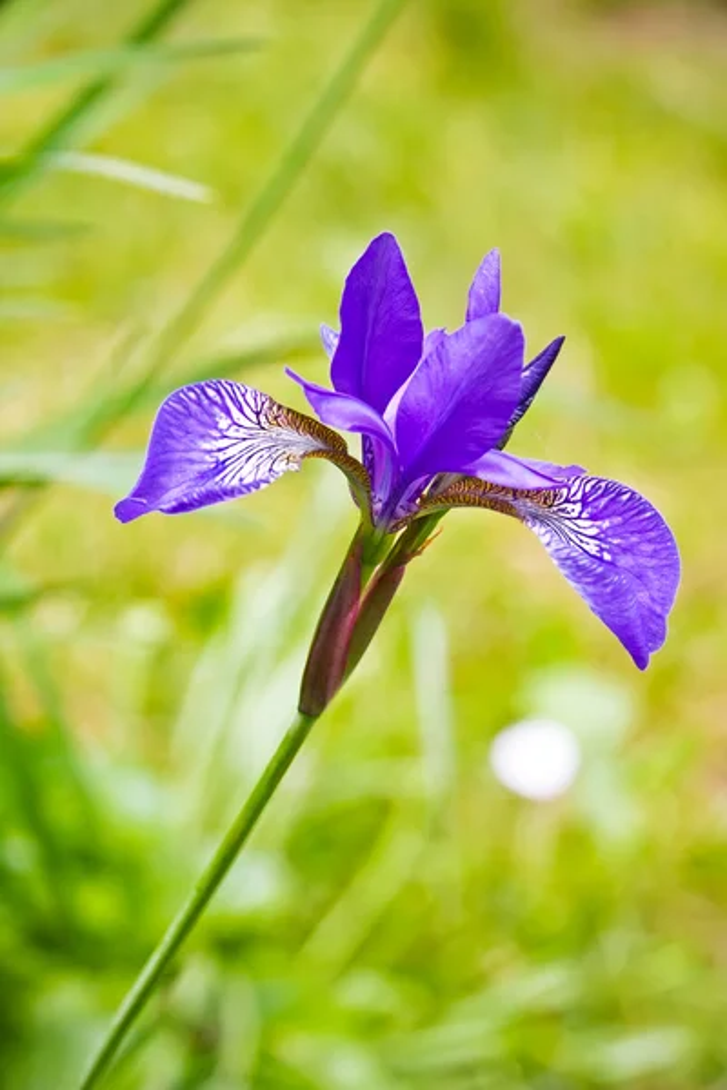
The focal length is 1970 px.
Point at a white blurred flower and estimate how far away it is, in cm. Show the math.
Location: (537, 758)
Edges: (489, 753), (578, 763)
Apparent size = √((578 − 489)² + (763 − 753)²) = 90 px
Real size ≈ 2.2 cm
Distance = focal length × real size / apparent size = 1970 × 2.2 / 90 = 48.2 cm
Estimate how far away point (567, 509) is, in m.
0.22
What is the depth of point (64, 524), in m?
0.60
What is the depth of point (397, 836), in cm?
46.9
